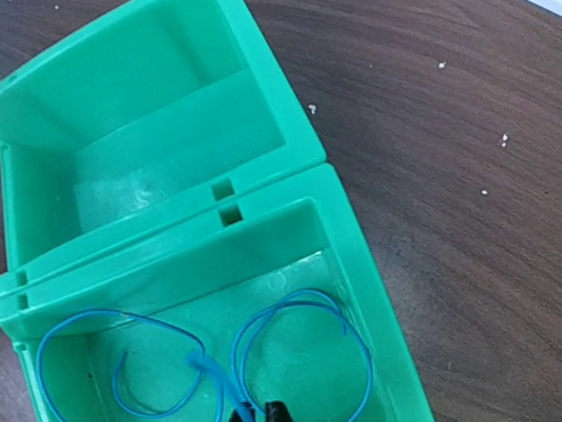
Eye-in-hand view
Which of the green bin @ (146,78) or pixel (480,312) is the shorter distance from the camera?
pixel (480,312)
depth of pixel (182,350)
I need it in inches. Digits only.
7.3
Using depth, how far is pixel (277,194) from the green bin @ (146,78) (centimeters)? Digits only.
13.1
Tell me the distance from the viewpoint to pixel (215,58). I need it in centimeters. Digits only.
20.8
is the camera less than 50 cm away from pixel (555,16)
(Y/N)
Y
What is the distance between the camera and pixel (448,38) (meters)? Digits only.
0.219
